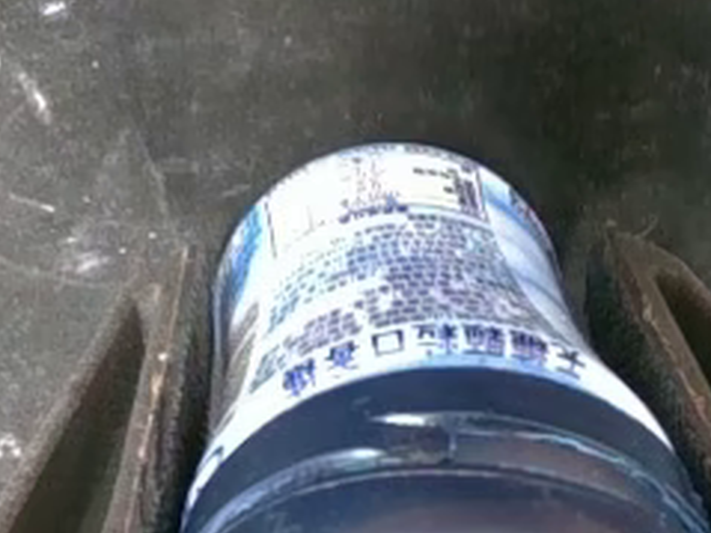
The distance from the camera to the glossy dark blue plastic jar at pixel (429, 507) comes out to 0.067 meters.
Along the camera's viewing axis, the point at (545, 385) is 0.080 meters out.
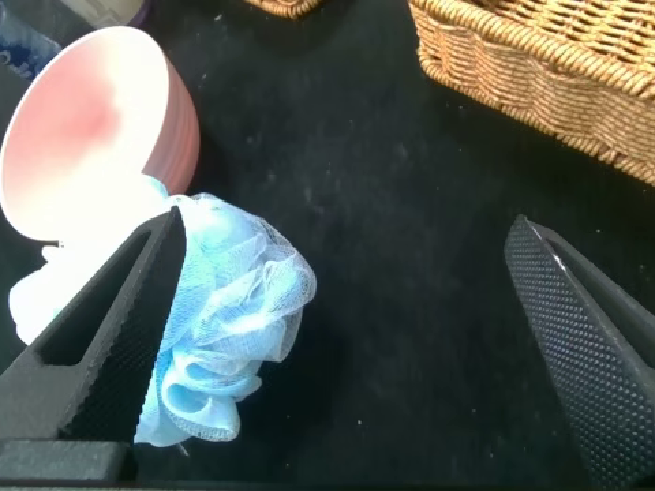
The distance from the camera to the pouf at pixel (225, 328) comes out to 0.201 meters.
Along the camera's viewing axis, the point at (590, 169) is 0.223 meters out.
